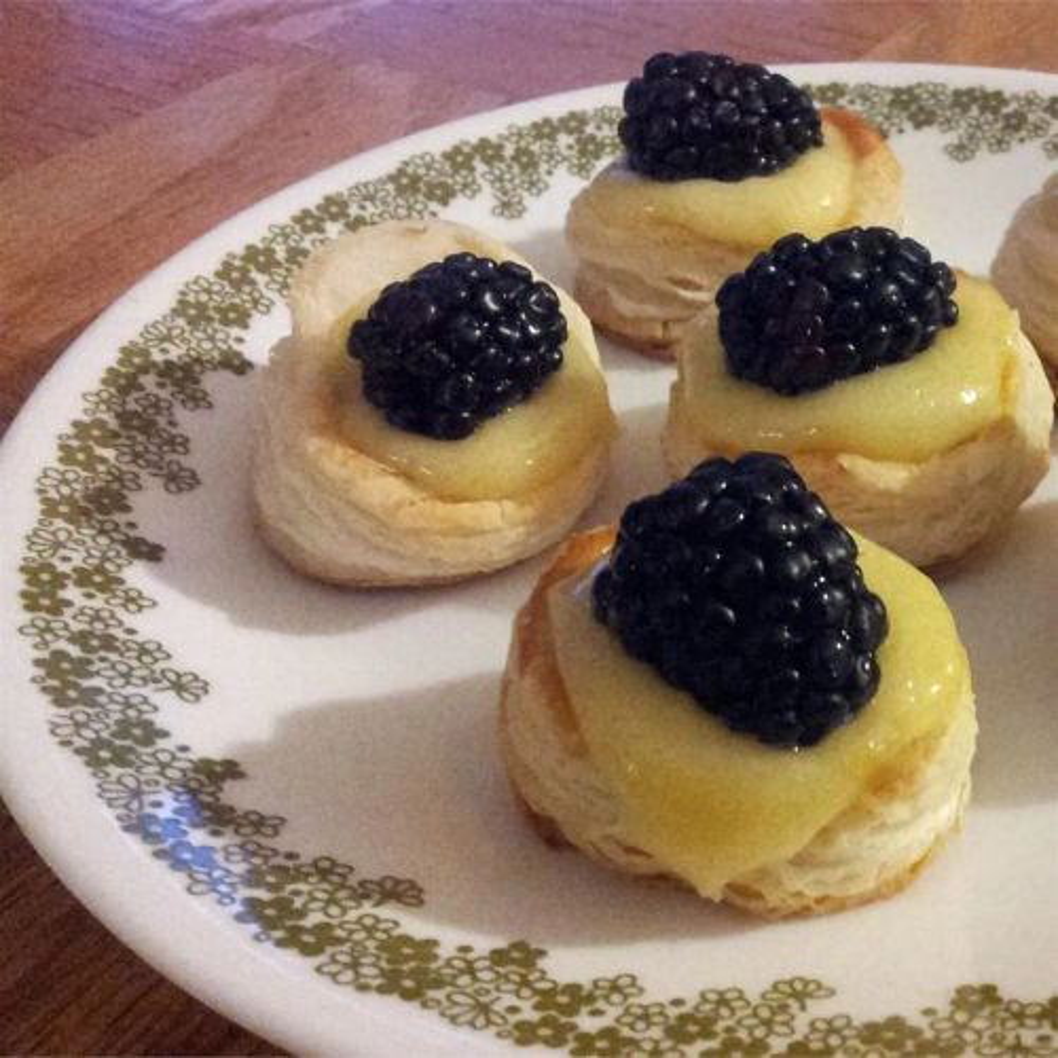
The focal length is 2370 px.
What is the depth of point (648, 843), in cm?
22.9
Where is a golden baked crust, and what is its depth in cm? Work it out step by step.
Pixel: (771, 889)
Opposite edges: (500, 712), (932, 855)
Span in pixels = sqrt((932 - 500)^2 + (855 - 712)^2) = 455 px
True span ≈ 4.5 cm
Distance = focal length * true span / span in pixels = 2370 * 4.5 / 455 = 23.4 cm
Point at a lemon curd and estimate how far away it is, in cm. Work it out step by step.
Pixel: (739, 775)
Opposite edges: (599, 767), (968, 690)
Span in pixels = sqrt((968 - 599)^2 + (767 - 690)^2) = 377 px
True span ≈ 3.6 cm
Distance = focal length * true span / span in pixels = 2370 * 3.6 / 377 = 22.6 cm
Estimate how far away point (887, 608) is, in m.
0.239
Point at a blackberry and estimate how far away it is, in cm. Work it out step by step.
Pixel: (748, 599)
Opposite edges: (648, 498), (855, 712)
Span in pixels = sqrt((855 - 648)^2 + (712 - 498)^2) = 298 px
True span ≈ 2.9 cm
Distance = focal length * true span / span in pixels = 2370 * 2.9 / 298 = 23.1 cm
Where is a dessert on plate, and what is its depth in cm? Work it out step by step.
Pixel: (741, 699)
Opposite edges: (525, 606), (965, 796)
Span in pixels = sqrt((965 - 525)^2 + (796 - 606)^2) = 479 px
True span ≈ 4.6 cm
Distance = focal length * true span / span in pixels = 2370 * 4.6 / 479 = 22.8 cm
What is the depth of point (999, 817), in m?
0.245
